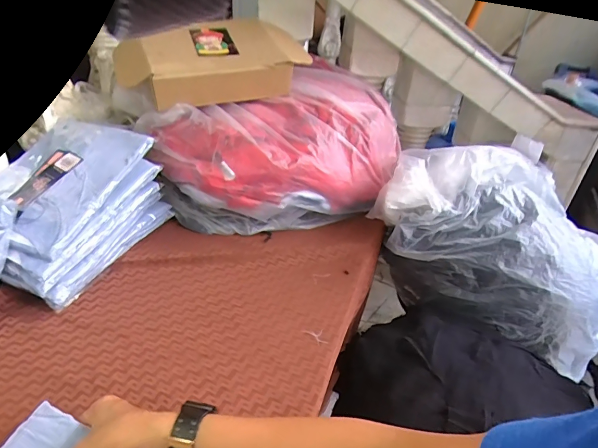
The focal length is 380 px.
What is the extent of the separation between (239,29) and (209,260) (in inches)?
19.43

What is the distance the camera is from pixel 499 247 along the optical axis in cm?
68.9

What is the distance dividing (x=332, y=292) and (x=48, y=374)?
0.440 metres

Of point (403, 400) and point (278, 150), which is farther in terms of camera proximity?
point (278, 150)

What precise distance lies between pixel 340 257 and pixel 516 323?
1.128 feet

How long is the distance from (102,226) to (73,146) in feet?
0.536

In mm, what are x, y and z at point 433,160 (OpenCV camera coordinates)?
(280, -133, 787)

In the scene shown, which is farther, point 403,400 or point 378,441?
point 403,400

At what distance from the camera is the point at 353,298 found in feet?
2.222

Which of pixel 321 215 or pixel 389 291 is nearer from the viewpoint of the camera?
pixel 321 215

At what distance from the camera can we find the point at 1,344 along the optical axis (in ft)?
1.791

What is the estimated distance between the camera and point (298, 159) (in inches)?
27.19

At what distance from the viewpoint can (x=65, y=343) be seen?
557 mm

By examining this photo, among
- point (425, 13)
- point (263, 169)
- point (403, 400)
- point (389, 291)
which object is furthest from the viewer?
point (389, 291)

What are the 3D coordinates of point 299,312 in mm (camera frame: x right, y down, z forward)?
(1, 151, 640)

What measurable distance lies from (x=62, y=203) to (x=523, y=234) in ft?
2.587

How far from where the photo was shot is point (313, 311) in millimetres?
640

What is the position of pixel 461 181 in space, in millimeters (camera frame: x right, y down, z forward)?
(323, -84, 748)

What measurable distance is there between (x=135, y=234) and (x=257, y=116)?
0.321 meters

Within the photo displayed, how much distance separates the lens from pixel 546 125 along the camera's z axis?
0.999 m

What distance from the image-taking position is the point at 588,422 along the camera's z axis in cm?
21.3

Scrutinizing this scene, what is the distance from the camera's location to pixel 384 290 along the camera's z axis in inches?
50.74

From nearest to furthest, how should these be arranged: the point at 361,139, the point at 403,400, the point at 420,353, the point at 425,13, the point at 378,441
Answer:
the point at 378,441 < the point at 403,400 < the point at 420,353 < the point at 361,139 < the point at 425,13
